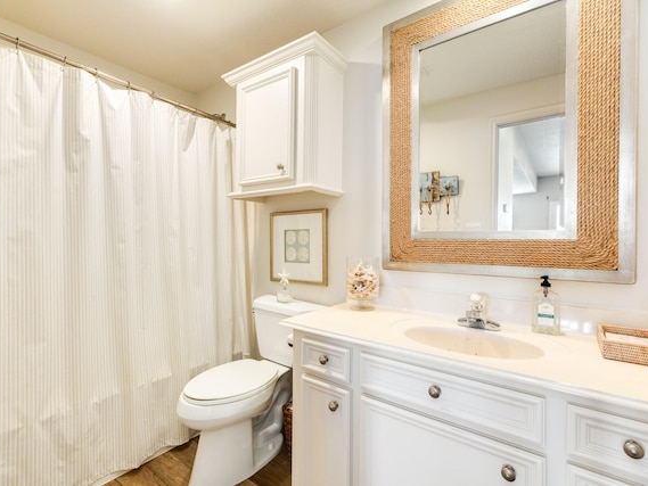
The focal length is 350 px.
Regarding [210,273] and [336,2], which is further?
[210,273]

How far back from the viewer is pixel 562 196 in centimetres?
127

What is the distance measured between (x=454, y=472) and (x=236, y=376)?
3.51ft

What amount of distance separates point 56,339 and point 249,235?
3.81ft

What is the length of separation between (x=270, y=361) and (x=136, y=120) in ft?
4.82

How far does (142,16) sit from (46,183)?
981mm

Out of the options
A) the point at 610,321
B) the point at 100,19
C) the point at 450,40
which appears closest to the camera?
the point at 610,321

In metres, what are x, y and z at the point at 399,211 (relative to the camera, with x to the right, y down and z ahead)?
(0.34, -0.15, 1.59)

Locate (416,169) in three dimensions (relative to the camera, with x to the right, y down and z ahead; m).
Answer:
(0.41, -0.33, 1.55)

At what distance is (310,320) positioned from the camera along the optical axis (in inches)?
54.3

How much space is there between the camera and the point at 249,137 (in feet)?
5.91

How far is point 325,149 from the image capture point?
1.69 metres

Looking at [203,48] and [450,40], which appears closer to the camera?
[450,40]

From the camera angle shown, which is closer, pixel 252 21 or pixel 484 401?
pixel 484 401

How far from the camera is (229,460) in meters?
1.61

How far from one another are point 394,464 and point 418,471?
3.1 inches

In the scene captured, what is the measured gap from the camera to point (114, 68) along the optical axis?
217 cm

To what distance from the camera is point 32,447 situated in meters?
1.42

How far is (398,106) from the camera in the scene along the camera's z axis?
1589 mm

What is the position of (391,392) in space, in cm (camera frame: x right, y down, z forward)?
(22, 48, 113)

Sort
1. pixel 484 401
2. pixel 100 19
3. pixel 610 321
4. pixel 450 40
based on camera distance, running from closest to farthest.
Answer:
pixel 484 401
pixel 610 321
pixel 450 40
pixel 100 19

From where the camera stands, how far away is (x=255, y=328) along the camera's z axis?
7.03ft

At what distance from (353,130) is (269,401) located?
141 cm
